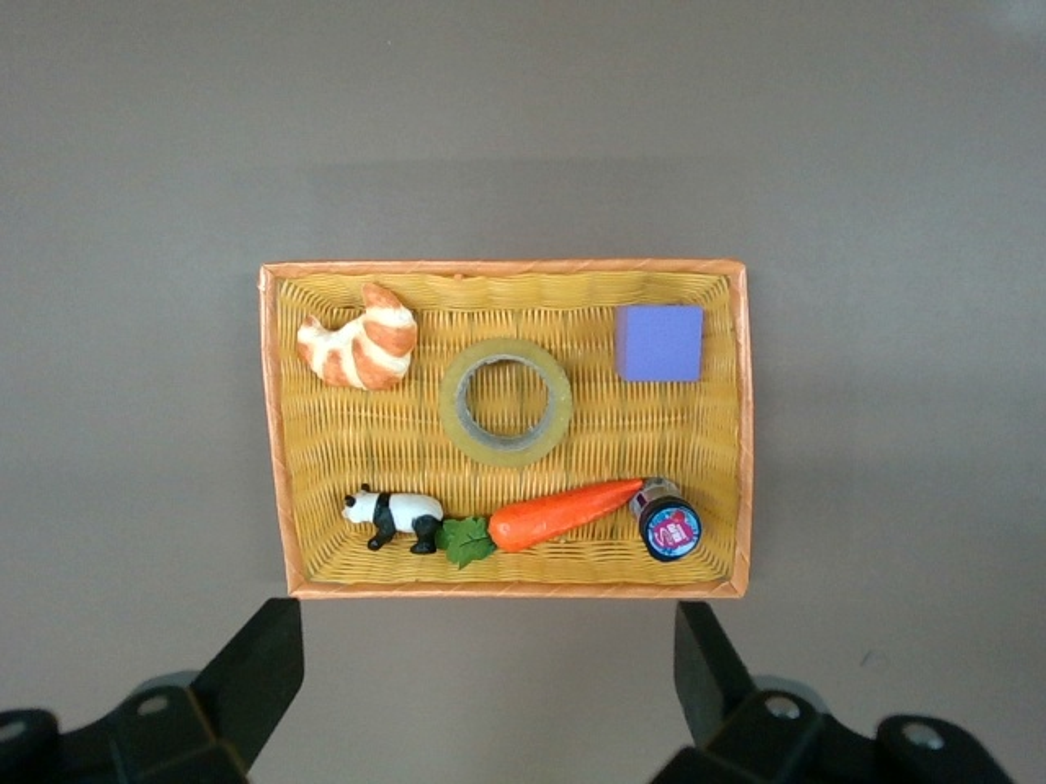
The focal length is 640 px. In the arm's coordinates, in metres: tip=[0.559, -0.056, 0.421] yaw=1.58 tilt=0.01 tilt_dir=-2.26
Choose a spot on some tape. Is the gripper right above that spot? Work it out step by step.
Tape: at (496, 449)
Going straight down, the gripper lands at: (521, 429)
Gap right in the picture ≈ -0.021 m
Gap up in the picture ≈ -0.011 m
Picture right, in the arm's axes = (cos(yaw), sin(yaw)) = (cos(1.58), sin(1.58)) = (-0.009, 1.000)
Picture up, in the arm's axes = (-sin(yaw), cos(yaw)) = (-1.000, -0.009)
Move = gap right * picture right + gap up * picture up = -0.021 * (-0.009, 1.000) + (-0.011) * (-1.000, -0.009) = (0.011, -0.021) m
Goal = tip + move = (0.559, -0.056) + (0.011, -0.021) = (0.570, -0.077) m
Length of the move = sqrt(0.011^2 + (-0.021)^2) = 0.024 m
Lined up (within 0.02 m)? 0.024 >= 0.02, so no
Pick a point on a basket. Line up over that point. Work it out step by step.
Basket: at (339, 440)
Going straight down, the gripper lands at: (521, 429)
Gap right in the picture ≈ -0.168 m
Gap up in the picture ≈ -0.006 m
Picture right, in the arm's axes = (cos(yaw), sin(yaw)) = (cos(1.58), sin(1.58)) = (-0.009, 1.000)
Picture up, in the arm's axes = (-sin(yaw), cos(yaw)) = (-1.000, -0.009)
Move = gap right * picture right + gap up * picture up = -0.168 * (-0.009, 1.000) + (-0.006) * (-1.000, -0.009) = (0.008, -0.168) m
Goal = tip + move = (0.559, -0.056) + (0.008, -0.168) = (0.567, -0.224) m
Length of the move = sqrt(0.008^2 + (-0.168)^2) = 0.168 m
Lined up before moving (within 0.02 m)? 0.168 >= 0.02, so no
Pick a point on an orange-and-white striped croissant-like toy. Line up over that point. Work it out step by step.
Orange-and-white striped croissant-like toy: at (365, 355)
Going straight down, the gripper lands at: (521, 429)
Gap right in the picture ≈ -0.127 m
Gap up in the picture ≈ 0.071 m
Picture right, in the arm's axes = (cos(yaw), sin(yaw)) = (cos(1.58), sin(1.58)) = (-0.009, 1.000)
Picture up, in the arm's axes = (-sin(yaw), cos(yaw)) = (-1.000, -0.009)
Move = gap right * picture right + gap up * picture up = -0.127 * (-0.009, 1.000) + 0.071 * (-1.000, -0.009) = (-0.070, -0.128) m
Goal = tip + move = (0.559, -0.056) + (-0.070, -0.128) = (0.489, -0.184) m
Length of the move = sqrt((-0.070)^2 + (-0.128)^2) = 0.146 m
Lined up before moving (within 0.02 m)? 0.146 >= 0.02, so no
